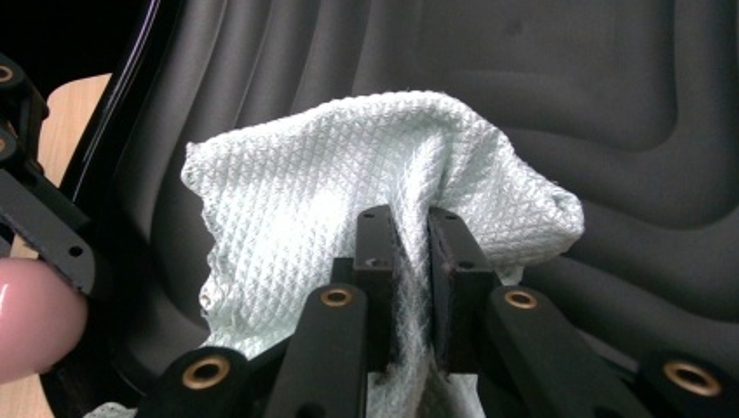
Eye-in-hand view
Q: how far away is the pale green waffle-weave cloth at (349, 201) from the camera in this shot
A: About 11.1 centimeters from the camera.
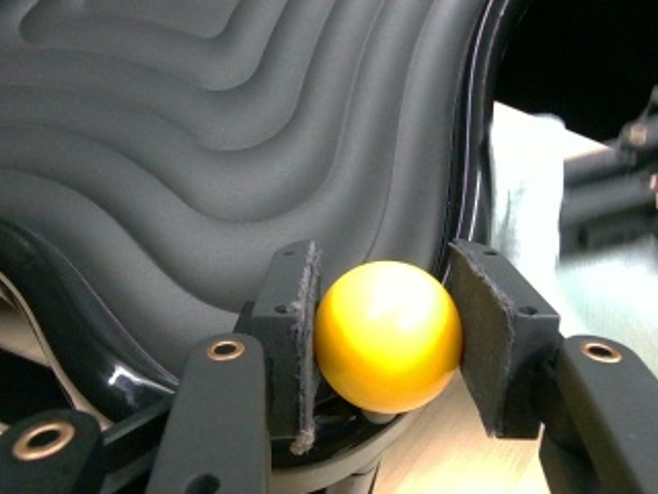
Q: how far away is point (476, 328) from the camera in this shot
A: About 8.1 centimeters from the camera.
